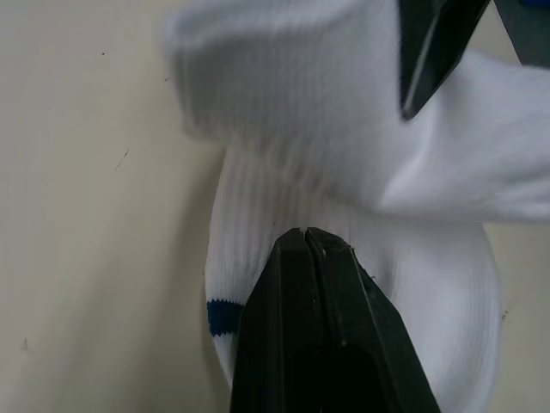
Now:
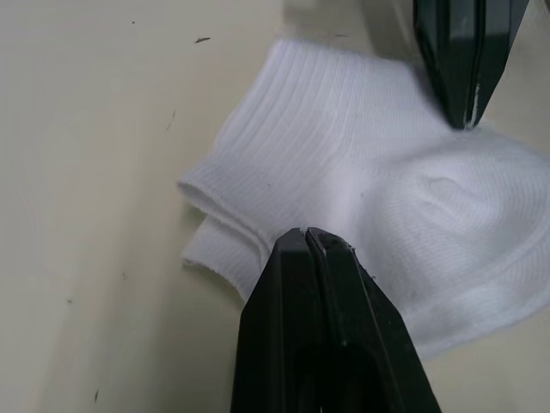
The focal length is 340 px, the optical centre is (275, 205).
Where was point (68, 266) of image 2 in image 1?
out of view
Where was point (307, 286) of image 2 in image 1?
on the gripper
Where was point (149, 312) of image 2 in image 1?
out of view
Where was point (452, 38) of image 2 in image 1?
moved
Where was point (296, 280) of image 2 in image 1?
on the gripper
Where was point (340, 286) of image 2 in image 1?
on the gripper
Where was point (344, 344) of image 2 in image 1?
on the gripper
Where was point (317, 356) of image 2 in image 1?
on the gripper
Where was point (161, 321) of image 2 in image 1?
out of view
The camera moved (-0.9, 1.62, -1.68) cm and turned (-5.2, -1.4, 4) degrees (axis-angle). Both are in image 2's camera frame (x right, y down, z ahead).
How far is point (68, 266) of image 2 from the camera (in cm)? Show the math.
In image 1: out of view, so can't triangulate
Estimated depth ≈ 11.3 cm
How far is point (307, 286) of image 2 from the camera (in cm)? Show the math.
In image 1: it moves with the camera, so can't triangulate
Estimated depth ≈ 6.5 cm
